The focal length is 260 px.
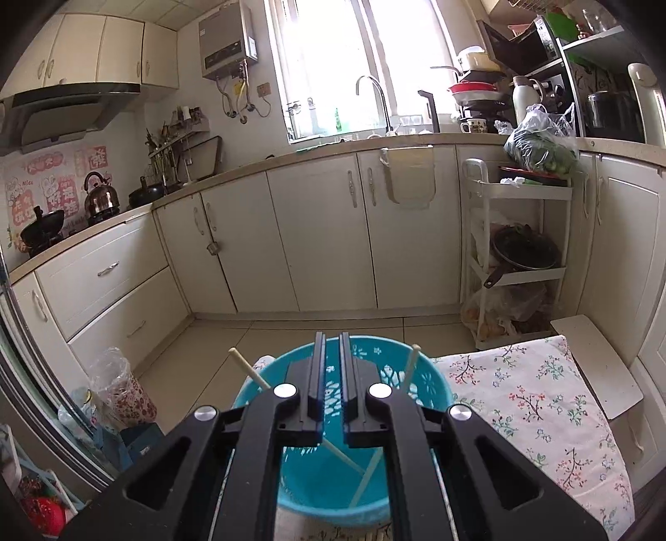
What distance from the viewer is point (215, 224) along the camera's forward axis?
3.563ft

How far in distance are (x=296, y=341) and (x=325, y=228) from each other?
1.679 feet

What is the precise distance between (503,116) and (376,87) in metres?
0.666

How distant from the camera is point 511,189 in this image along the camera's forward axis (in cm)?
54.5

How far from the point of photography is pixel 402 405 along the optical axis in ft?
0.227

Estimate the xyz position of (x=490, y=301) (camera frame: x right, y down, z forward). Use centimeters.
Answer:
(52.1, 7.2, 72.8)

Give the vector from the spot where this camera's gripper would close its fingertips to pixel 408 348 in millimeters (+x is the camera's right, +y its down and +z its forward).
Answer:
(52, 12, 41)

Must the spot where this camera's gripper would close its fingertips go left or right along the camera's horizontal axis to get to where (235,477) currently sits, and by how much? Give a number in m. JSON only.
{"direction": "left", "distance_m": 0.023}

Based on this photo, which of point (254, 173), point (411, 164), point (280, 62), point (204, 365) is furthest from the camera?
point (280, 62)

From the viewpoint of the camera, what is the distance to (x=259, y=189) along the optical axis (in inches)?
38.51

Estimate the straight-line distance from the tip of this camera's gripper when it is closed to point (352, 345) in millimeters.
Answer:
63

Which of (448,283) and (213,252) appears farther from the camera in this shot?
(213,252)

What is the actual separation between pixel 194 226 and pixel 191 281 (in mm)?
332

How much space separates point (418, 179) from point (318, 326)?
78.0 cm

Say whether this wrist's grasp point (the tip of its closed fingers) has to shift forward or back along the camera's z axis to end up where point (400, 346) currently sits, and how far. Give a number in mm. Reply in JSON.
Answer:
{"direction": "forward", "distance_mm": 44}

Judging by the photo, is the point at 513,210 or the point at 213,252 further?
the point at 213,252

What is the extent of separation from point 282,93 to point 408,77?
2.494ft

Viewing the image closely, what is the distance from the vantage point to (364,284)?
1.075 metres

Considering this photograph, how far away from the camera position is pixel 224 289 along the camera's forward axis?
1.249 m

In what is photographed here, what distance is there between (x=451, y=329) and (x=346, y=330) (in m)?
0.460

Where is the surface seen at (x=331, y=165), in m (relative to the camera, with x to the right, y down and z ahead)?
(-0.003, -0.420, 0.880)

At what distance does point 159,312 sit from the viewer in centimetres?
115.4

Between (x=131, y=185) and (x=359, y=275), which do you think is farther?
(x=131, y=185)

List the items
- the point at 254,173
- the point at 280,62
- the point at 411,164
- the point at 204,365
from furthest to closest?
1. the point at 280,62
2. the point at 204,365
3. the point at 254,173
4. the point at 411,164

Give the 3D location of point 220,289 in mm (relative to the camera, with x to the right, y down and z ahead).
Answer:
(-587, 54, 1257)

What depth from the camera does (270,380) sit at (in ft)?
0.574

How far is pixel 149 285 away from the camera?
1102 millimetres
